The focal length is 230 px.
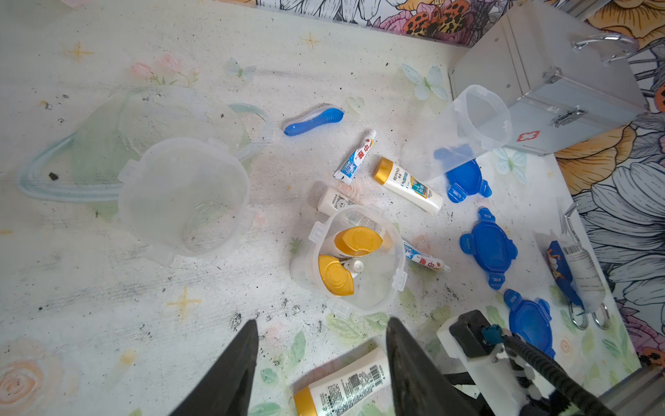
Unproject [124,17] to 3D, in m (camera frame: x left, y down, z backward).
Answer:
(0.279, -0.240, -0.324)

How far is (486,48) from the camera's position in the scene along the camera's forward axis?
426mm

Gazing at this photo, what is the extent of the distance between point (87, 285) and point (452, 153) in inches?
17.42

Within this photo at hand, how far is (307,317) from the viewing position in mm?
286

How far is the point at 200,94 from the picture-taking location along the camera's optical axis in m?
0.325

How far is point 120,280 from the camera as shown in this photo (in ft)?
0.790

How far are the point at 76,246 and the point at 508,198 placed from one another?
0.655 m

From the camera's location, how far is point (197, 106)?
0.319 meters

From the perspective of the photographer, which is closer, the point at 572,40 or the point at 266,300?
the point at 266,300

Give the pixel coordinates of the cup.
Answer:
(381, 288)

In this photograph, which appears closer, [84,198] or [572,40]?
[84,198]

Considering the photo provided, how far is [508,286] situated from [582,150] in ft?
1.334

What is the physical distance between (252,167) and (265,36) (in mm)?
225

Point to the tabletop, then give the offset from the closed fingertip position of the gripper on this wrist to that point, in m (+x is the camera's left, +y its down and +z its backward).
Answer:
[144, 305], offset (0.187, 0.051, -0.146)

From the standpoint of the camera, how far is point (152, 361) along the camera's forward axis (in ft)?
0.759

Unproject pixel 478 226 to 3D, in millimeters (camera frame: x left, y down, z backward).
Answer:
(-267, 41, -406)

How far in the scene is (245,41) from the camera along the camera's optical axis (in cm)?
37.3

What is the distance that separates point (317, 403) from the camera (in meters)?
0.248
